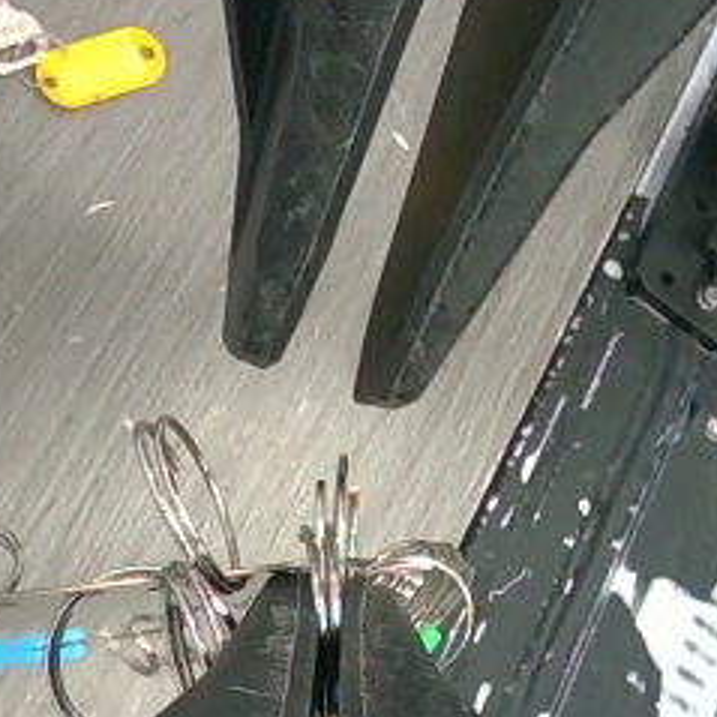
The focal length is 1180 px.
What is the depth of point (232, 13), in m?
0.145
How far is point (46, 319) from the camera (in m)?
0.396
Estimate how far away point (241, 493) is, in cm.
41.2
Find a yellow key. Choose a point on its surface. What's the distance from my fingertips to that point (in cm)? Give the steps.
Where the fingertips would meet: at (318, 598), depth ≈ 14.9 cm
Yellow key: at (118, 61), depth ≈ 41.5 cm
Ahead = object depth − fingertip depth = 41.5 − 14.9 = 26.6 cm
Right of the fingertips ≈ -7.5 cm
Down from the fingertips ≈ -16.0 cm
Distance = √(ahead² + right² + down²) = √(26.6² + (-7.5)² + (-16.0)²) = 31.9 cm
